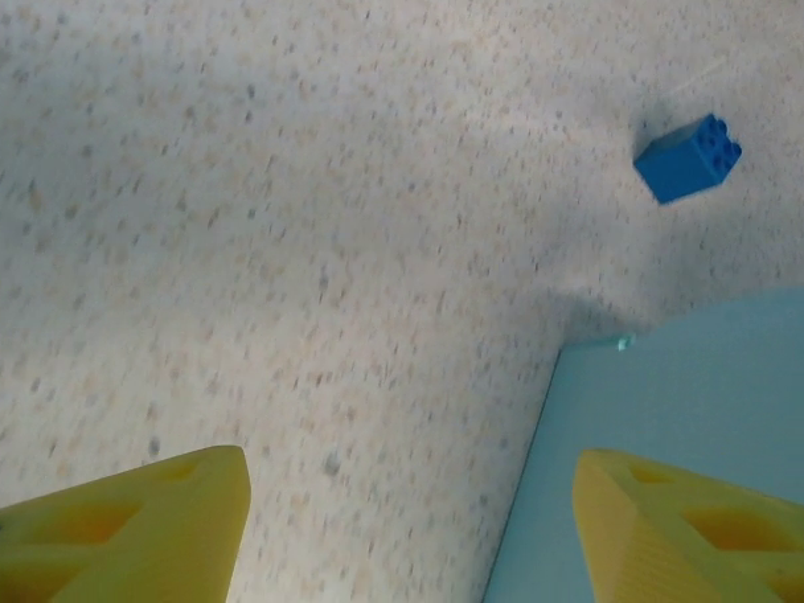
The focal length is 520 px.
Q1. Relative to the gripper, is the cube @ (688,158) positioned on the left or the right in this image?
A1. right

Q2. To place the box @ (702,386) at the cube @ (688,158), would a person move it down or up in the picture?
A2. up

Q3. Tell me if the gripper is on the right or left side of the box @ (702,386) as shown in the photo.
A3. left

Q4. Destination is the box @ (702,386). Moving the cube @ (688,158) there: closer to the camera or farther from the camera?
A4. closer

